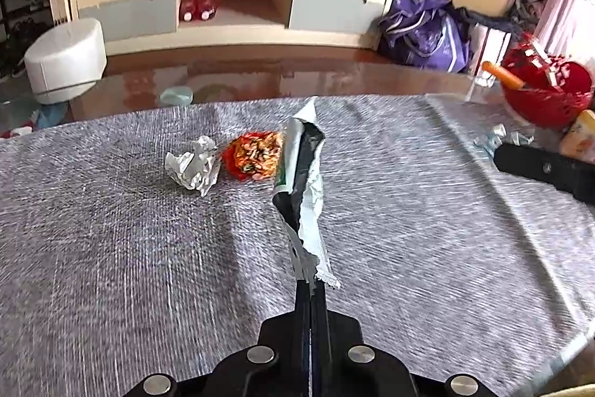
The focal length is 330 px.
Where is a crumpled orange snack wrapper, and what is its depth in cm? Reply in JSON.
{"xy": [255, 155], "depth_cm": 28.2}
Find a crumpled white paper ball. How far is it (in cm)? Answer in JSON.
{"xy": [194, 172], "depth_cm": 27.6}
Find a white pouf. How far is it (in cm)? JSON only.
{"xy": [65, 60], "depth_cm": 76.1}
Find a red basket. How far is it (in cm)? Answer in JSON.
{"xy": [545, 89], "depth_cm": 46.3}
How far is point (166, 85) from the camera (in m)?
0.404
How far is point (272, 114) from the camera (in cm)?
38.0
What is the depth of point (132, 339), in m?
0.195
